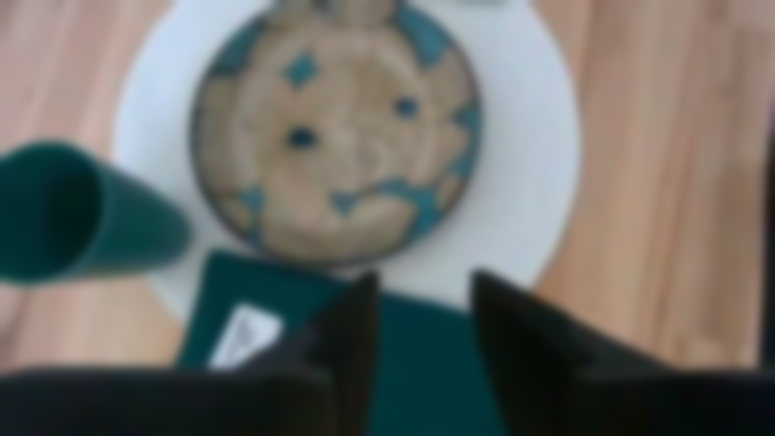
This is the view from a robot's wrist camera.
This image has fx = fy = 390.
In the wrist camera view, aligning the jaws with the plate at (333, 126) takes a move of 0.055 m to the left and 0.021 m up.
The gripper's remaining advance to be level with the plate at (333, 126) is 0.210 m.
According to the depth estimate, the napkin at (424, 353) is 0.271 m from the camera.
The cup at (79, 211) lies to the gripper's left.
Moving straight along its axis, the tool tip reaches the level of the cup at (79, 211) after 0.150 m.
